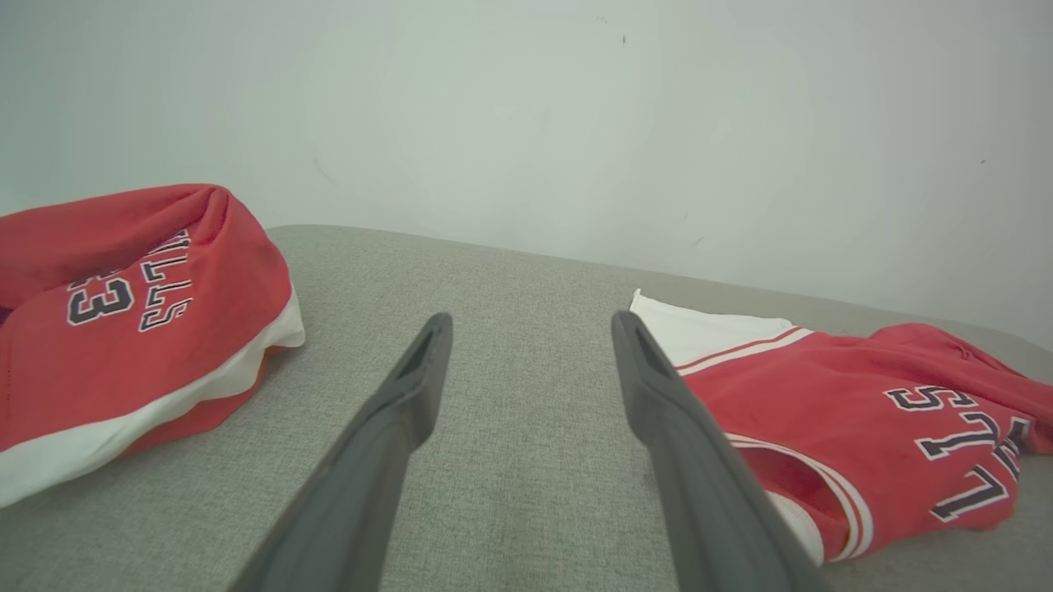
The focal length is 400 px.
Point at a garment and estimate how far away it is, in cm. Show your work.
Position in the image: (148, 297)
Edge pixels: (110, 195), (156, 444)
Apparent size = √((156 − 110)² + (444 − 195)²) = 253 px
Real size ≈ 13.0 cm
Distance from the camera = focal length × real size ÷ apparent size = 400 × 13.0 ÷ 253 = 20.6 cm
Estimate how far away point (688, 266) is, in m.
0.647
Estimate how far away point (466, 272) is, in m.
0.388
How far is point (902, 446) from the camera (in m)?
0.195
